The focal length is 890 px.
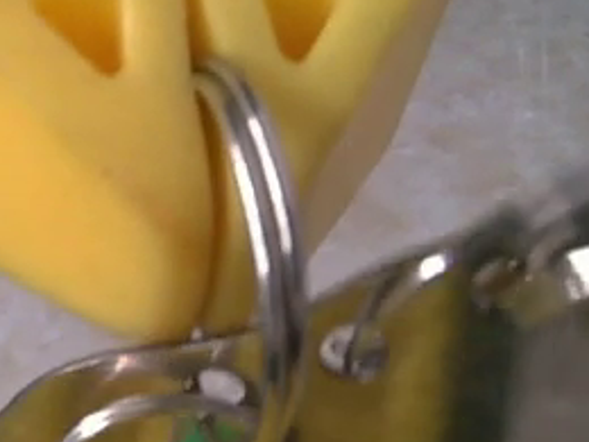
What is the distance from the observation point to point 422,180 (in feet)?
2.02

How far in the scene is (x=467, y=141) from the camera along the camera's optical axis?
0.64 metres

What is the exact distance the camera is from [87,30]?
5.2 centimetres

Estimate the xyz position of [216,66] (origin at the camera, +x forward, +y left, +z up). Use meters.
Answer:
(0.051, 0.005, 0.009)

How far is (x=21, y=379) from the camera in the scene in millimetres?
543

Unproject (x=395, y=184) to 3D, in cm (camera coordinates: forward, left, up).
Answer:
(61.6, -6.6, 2.3)

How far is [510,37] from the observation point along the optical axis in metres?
0.73

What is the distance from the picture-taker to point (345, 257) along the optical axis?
1.878ft

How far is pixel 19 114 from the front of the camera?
0.05 metres

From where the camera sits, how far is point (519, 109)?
25.68 inches

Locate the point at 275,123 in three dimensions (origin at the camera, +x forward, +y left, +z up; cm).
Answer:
(5.2, 0.1, 0.5)

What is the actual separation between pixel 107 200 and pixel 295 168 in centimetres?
1.1

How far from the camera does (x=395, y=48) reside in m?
0.06
